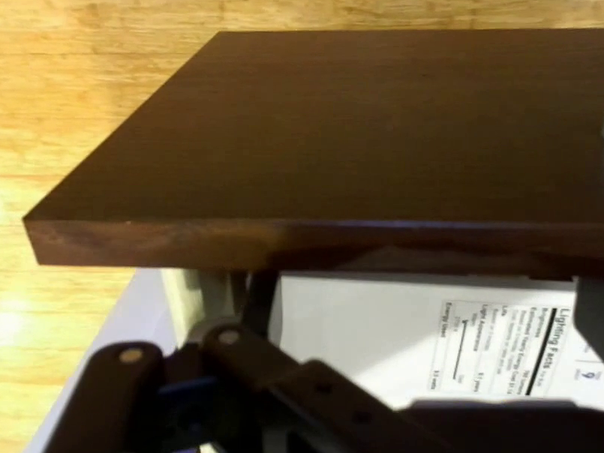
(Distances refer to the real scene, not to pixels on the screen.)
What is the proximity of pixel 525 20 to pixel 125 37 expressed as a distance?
75.8 cm

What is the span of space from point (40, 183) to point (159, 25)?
48.3 centimetres

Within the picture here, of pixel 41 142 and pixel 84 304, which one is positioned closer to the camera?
pixel 41 142

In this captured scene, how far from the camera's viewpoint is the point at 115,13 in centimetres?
105.8

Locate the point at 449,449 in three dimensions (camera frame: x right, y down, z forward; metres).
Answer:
(0.020, 0.031, 0.075)

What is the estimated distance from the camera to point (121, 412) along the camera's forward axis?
9.4 centimetres

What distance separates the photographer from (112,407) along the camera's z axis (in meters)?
0.10

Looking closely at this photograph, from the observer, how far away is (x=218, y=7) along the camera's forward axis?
103.2 cm

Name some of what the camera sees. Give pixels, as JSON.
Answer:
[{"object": "white printed cardboard carton", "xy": [382, 331]}]

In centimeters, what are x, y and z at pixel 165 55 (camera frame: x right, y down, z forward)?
(-26.8, -33.8, 109.1)

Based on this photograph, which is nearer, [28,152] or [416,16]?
[416,16]

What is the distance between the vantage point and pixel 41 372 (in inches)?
63.95

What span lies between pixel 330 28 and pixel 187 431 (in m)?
1.01

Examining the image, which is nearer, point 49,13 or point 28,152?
point 49,13

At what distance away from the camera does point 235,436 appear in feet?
0.39

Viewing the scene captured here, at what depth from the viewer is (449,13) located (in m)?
1.00

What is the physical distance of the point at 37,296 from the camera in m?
1.47
